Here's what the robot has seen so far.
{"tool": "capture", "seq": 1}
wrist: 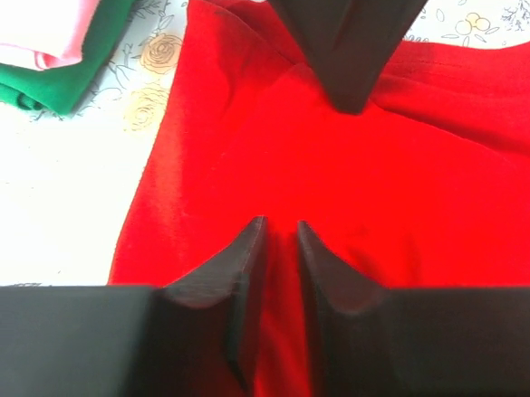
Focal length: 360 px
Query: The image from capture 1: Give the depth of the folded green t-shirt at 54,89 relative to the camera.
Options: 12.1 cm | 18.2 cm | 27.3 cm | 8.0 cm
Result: 18.2 cm
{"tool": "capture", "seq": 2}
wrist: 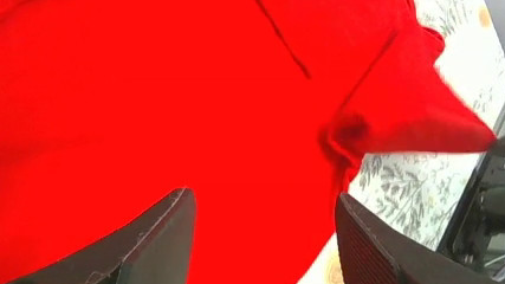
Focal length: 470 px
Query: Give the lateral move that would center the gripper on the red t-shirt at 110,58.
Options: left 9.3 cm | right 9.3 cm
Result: left 9.3 cm
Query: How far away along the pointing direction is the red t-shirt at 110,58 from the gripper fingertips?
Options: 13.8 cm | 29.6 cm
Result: 13.8 cm
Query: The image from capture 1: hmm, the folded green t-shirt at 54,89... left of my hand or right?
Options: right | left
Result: left
